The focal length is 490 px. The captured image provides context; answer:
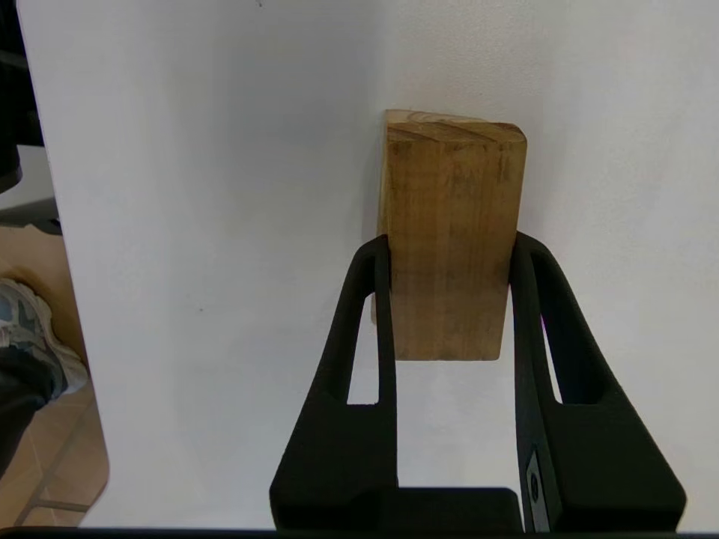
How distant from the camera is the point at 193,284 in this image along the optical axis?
0.250 m

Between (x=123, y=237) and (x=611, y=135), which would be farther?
(x=123, y=237)

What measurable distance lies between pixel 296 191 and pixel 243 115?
0.040m

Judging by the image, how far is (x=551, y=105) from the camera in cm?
20.5

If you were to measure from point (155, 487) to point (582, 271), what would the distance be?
0.282m

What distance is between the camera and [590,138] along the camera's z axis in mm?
209

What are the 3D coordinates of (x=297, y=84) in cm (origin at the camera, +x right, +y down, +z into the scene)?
(-2.6, -7.9, 20.8)

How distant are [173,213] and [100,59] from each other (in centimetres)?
6.9

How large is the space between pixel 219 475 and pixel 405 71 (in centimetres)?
25.4

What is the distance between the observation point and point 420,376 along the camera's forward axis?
0.265 m

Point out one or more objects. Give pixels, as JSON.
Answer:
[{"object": "brown wooden block", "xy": [449, 231]}]

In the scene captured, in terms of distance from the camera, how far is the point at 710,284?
0.233 m

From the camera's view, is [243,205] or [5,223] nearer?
[243,205]

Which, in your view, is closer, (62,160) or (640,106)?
(640,106)

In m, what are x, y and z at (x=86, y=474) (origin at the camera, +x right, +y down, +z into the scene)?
(-0.683, 0.515, 1.271)

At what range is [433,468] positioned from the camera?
0.292m

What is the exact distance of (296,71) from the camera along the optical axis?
20.7 cm

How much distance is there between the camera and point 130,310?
0.257 meters
